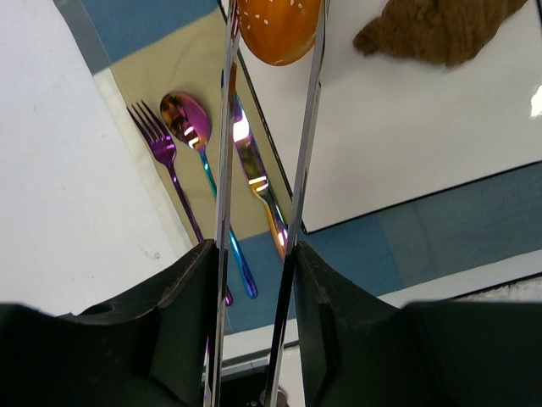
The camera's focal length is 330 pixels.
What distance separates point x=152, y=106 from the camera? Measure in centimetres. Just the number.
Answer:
30.2
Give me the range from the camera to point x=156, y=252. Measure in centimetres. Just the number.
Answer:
34.3
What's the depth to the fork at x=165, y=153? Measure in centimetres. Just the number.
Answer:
31.2
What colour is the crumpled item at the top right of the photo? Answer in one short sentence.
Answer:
The crumpled item is brown.
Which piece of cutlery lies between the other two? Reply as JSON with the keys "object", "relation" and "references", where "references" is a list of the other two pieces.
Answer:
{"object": "spoon", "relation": "between", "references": ["fork", "knife"]}
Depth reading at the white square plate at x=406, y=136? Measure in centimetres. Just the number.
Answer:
26.7
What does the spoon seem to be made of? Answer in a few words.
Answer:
Shiny metal
